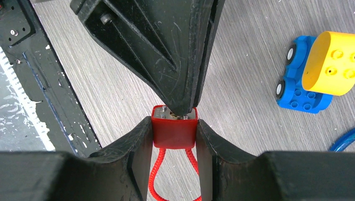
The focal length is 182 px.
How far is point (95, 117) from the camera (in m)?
0.343
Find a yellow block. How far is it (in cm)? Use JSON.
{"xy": [311, 77], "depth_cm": 19.5}
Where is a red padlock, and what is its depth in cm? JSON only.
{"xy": [174, 133], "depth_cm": 13.3}
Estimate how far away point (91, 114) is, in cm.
34.3
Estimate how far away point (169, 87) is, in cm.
10.9
